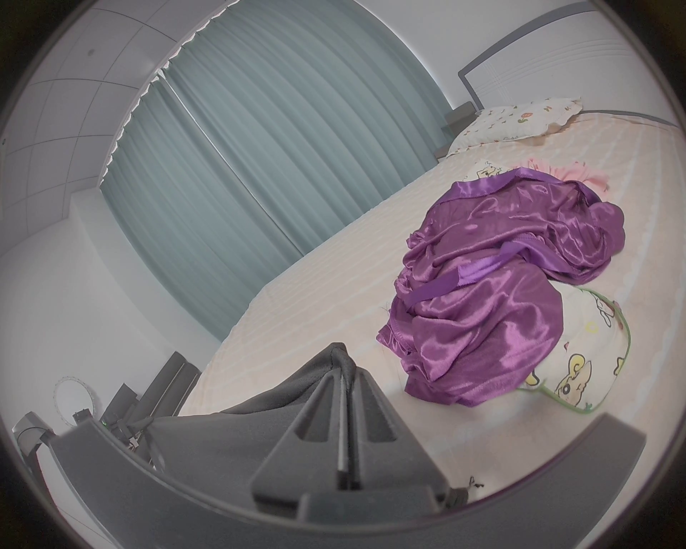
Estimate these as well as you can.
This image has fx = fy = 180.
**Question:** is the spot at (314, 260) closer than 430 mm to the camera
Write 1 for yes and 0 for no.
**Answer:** 0

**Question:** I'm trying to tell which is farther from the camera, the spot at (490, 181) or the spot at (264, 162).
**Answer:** spot at (264, 162)

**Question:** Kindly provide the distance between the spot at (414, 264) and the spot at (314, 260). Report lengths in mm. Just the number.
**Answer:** 721

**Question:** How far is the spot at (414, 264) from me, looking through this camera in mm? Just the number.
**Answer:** 269

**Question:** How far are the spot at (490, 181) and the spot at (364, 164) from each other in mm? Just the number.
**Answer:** 1240

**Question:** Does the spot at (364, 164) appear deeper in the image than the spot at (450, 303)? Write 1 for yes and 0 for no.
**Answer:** 1

